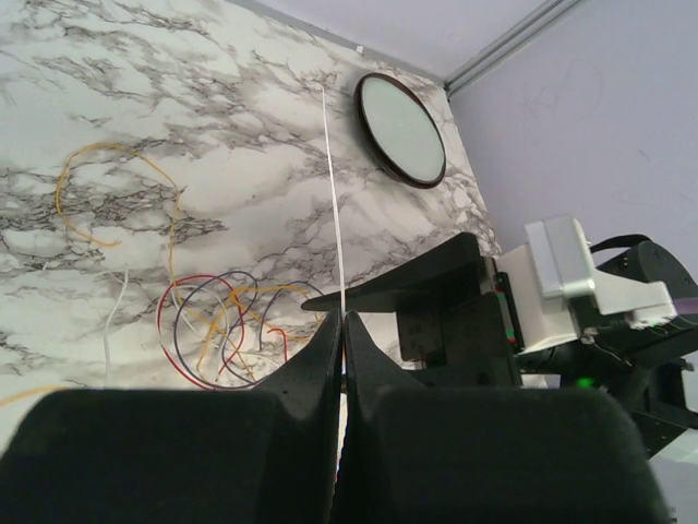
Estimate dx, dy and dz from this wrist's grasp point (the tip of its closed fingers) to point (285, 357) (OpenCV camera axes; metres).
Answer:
(-0.059, 0.078, 0.287)

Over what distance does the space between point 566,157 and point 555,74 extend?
0.160 metres

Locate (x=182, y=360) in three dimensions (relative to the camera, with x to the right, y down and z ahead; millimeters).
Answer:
(-144, 84, 370)

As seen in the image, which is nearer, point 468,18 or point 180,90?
point 180,90

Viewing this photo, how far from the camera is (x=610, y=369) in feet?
0.898

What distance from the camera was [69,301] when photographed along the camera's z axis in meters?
0.329

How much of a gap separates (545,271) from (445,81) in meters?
0.854

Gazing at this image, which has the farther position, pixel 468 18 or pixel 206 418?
pixel 468 18

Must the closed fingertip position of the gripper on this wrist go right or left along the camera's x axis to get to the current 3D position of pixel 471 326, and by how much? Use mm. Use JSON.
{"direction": "right", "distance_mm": 75}

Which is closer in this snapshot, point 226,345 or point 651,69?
point 226,345

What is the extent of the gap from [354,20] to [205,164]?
43.4 cm

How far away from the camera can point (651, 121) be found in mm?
694

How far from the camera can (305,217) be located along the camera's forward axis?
518 mm

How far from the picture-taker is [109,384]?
329 mm

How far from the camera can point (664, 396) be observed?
28.4 cm

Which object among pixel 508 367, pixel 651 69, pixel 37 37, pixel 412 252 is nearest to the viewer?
pixel 508 367

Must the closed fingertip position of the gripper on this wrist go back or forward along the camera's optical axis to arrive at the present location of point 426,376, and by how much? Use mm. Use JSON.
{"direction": "forward", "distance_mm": 91}

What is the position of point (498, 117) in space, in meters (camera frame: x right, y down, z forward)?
(0.313, -0.304, 0.884)

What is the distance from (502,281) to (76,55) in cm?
42.7

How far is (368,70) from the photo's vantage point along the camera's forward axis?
717 millimetres

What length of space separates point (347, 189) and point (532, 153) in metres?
0.459

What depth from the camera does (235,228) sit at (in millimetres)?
447

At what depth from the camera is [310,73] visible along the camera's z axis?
614 millimetres

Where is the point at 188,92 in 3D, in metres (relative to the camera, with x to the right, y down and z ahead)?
(-0.175, -0.187, 0.464)

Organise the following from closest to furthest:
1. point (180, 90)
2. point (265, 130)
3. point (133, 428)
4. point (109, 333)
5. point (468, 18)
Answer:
point (133, 428), point (109, 333), point (180, 90), point (265, 130), point (468, 18)

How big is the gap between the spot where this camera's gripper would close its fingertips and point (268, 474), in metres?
0.113

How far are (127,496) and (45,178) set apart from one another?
0.402m
